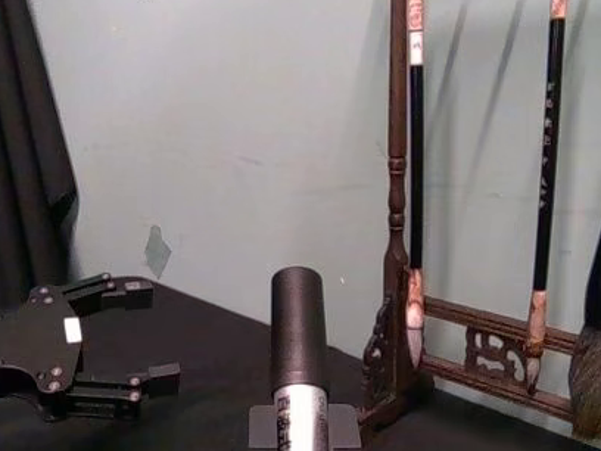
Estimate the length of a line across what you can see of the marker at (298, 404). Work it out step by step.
Physical size ≈ 1.4 cm
Endpoints: (274, 405), (327, 403)
Apparent size = √((327 - 274)² + (405 - 403)²) = 53 px
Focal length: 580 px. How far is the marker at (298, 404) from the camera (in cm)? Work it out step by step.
Depth = focal length · physical size / apparent size = 580 · 1.4 / 53 = 15.3 cm
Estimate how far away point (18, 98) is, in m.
0.906
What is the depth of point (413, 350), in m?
0.416
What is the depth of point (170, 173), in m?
0.743
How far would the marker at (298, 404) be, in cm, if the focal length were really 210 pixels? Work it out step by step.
Depth = focal length · physical size / apparent size = 210 · 1.4 / 53 = 5.5 cm
